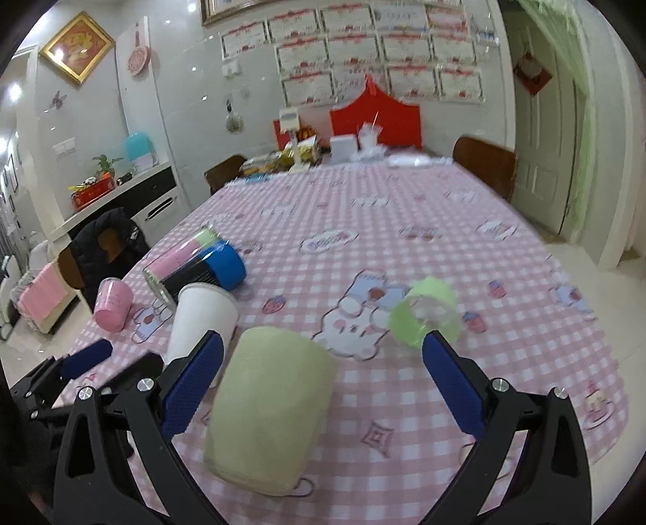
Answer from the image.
1. How much distance lies between pixel [528, 293] and pixel [231, 266], point to point (metres)? Number only.
0.384
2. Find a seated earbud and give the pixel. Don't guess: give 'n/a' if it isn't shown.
n/a
